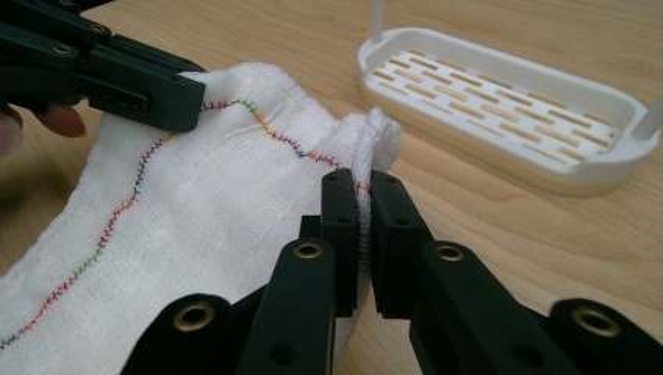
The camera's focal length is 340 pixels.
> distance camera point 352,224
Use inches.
3.0 in
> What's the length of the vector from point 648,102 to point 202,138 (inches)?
10.4 in
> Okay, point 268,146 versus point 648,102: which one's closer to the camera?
Point 268,146
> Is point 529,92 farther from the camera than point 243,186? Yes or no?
Yes
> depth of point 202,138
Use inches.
5.5 in
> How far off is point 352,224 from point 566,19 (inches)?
13.0 in
